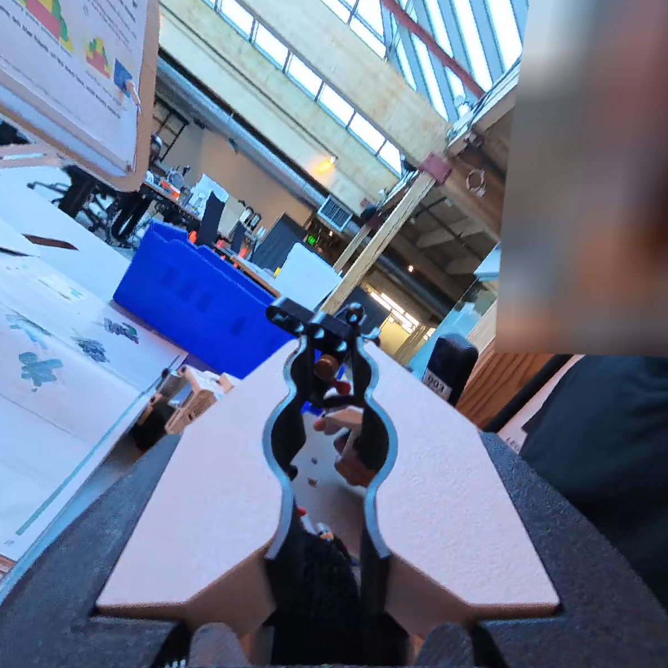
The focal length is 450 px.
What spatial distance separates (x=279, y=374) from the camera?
4.50 inches

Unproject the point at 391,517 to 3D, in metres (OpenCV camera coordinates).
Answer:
(0.010, 0.033, 0.073)

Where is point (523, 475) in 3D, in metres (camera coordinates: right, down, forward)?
(0.036, 0.028, 0.082)

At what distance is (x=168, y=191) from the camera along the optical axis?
4794 millimetres

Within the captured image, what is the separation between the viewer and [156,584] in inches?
2.41

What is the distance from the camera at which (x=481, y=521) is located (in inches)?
2.85

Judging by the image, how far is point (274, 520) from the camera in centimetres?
7.2

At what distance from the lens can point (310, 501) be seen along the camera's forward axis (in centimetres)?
39.0

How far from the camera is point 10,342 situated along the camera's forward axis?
263 millimetres

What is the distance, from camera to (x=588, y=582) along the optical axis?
62 millimetres

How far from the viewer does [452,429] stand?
0.095m
